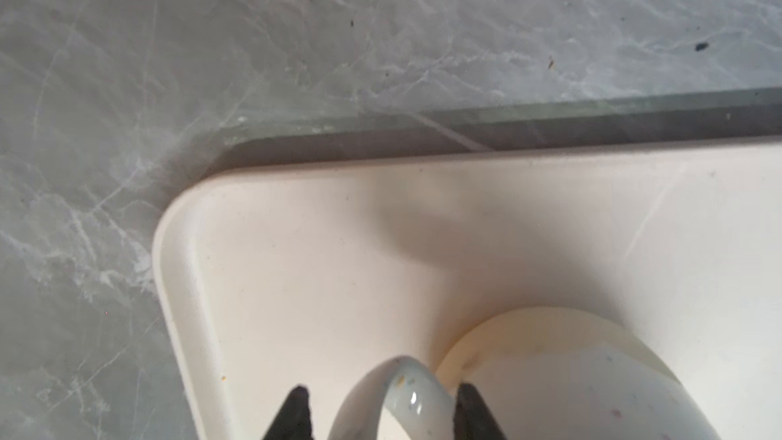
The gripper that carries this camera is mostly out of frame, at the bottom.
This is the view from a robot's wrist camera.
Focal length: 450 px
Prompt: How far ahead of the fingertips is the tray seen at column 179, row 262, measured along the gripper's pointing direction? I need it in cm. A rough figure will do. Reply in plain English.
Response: 6 cm in the pointing direction.

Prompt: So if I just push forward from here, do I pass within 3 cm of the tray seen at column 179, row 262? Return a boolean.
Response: false

